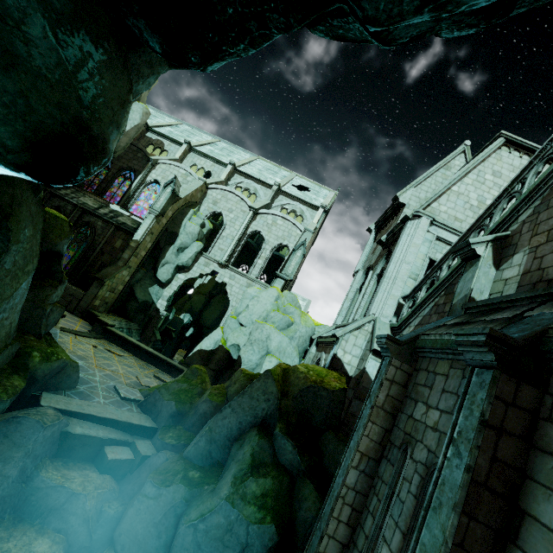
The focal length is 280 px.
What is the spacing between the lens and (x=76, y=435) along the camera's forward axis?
7.73 m

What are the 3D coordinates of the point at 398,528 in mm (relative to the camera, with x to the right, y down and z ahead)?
(2007, 4135, 4539)

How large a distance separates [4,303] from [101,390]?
5.47 m

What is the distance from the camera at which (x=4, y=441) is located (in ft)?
21.5

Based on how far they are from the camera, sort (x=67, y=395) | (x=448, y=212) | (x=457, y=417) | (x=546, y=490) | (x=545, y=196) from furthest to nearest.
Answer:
(x=448, y=212)
(x=67, y=395)
(x=545, y=196)
(x=457, y=417)
(x=546, y=490)

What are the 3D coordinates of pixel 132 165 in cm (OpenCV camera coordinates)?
(-1497, -1155, 2877)

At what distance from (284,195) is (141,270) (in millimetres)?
17554

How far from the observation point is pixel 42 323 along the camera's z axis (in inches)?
372

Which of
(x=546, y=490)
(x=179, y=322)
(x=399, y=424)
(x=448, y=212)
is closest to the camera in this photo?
(x=546, y=490)

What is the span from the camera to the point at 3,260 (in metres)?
6.30

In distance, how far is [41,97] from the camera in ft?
14.0

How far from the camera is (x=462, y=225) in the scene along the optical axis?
1293 cm

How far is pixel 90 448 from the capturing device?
8.05 metres

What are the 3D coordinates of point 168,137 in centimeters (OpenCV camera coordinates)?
(-1302, -1665, 3319)

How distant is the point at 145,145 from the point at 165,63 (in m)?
30.0

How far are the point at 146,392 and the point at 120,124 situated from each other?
33.8ft

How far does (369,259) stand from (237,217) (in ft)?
46.5

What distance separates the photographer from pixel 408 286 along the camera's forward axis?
11977mm

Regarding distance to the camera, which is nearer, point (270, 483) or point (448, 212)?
point (270, 483)

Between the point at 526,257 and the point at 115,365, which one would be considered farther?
the point at 115,365

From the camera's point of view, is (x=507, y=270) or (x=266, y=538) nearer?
(x=266, y=538)

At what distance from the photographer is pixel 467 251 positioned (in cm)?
734

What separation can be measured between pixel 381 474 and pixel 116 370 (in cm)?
1250
